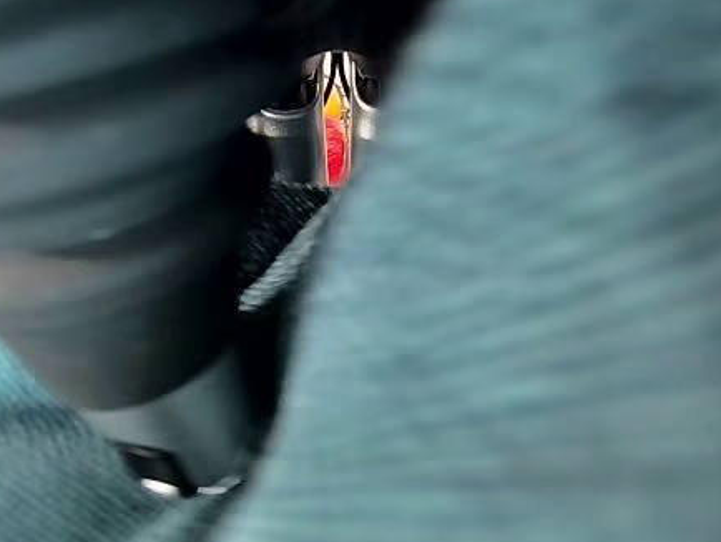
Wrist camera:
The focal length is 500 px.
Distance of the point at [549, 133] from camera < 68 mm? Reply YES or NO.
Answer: YES
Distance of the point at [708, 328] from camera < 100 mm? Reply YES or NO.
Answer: YES
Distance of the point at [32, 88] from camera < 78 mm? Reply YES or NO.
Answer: YES
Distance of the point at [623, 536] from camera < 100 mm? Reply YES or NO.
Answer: YES
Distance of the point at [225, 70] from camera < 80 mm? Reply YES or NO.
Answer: YES
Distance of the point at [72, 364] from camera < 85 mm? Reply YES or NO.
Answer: YES
